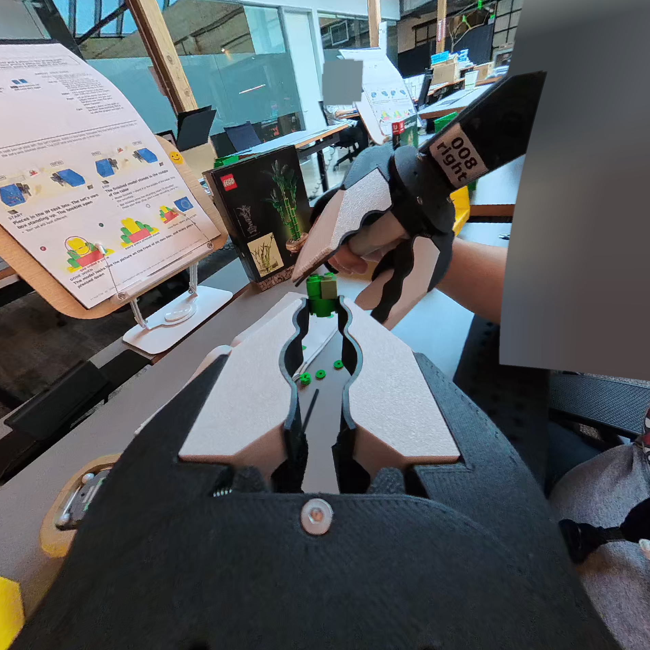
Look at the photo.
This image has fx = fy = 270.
the black lego box at (260, 217) distance from lens - 58.6 cm
depth of pixel (240, 470) - 6.1 cm
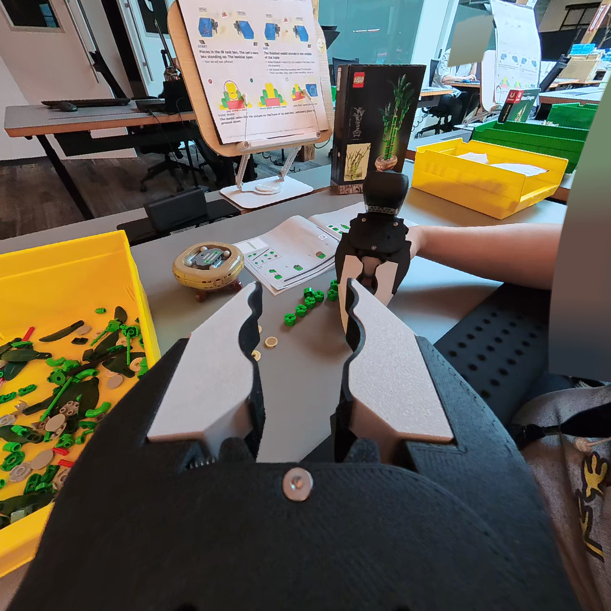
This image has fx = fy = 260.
the open instruction booklet at (291, 251) distance from lens - 49.2 cm
depth of the tan round pot model at (208, 266) - 36.8 cm
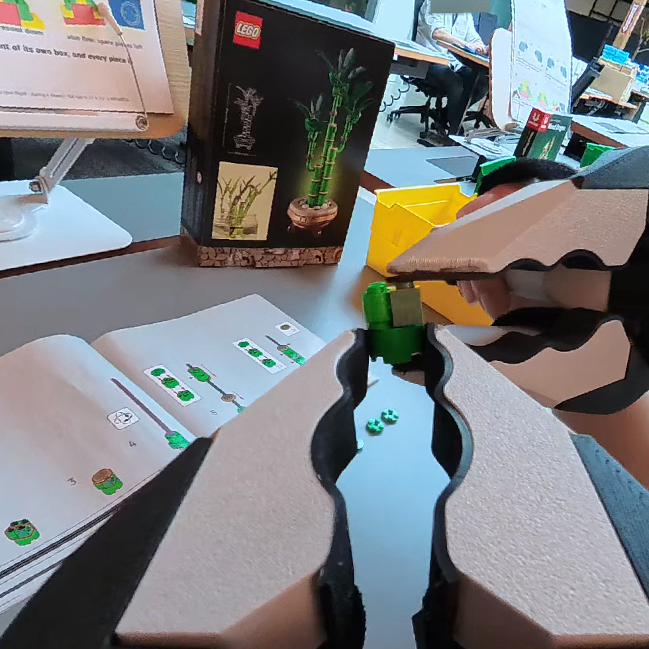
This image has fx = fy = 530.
the Lego box at (280, 130) distance from lens - 59.0 cm
depth of pixel (446, 337) - 12.3 cm
